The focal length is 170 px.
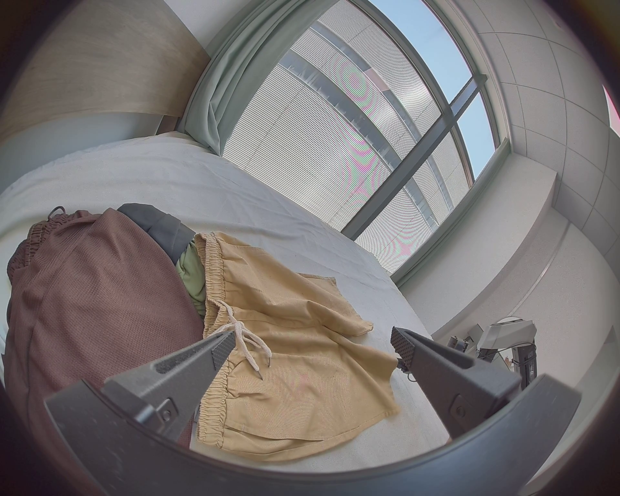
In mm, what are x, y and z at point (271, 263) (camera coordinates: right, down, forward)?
(-83, 33, 364)

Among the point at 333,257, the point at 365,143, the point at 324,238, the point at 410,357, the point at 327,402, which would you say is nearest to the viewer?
the point at 410,357

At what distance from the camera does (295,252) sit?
0.587 m

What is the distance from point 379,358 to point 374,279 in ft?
2.268

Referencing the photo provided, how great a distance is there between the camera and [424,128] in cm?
117.5

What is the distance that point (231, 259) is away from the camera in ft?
0.883

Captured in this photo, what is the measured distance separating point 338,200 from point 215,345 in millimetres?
1438

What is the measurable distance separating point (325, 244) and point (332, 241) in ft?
0.545

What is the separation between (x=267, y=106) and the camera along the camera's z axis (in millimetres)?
828

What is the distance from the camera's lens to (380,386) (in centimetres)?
32.8

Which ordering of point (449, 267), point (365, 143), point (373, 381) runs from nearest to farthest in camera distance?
point (373, 381) < point (365, 143) < point (449, 267)

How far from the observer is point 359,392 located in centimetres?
28.3

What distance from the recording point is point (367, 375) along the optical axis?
0.321 m

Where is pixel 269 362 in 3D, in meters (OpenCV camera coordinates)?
(-0.063, 0.179, 0.229)

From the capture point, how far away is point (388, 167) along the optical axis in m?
1.334

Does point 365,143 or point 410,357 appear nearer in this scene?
point 410,357

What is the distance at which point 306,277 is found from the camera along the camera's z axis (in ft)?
1.666

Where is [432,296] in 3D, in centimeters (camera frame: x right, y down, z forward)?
(143.8, 56.4, 165.1)

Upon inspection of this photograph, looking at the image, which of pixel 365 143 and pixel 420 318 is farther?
pixel 420 318

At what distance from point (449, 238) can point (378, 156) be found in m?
1.392

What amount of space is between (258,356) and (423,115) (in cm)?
199.8

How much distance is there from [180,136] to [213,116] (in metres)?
0.207

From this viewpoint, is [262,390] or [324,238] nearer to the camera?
[262,390]
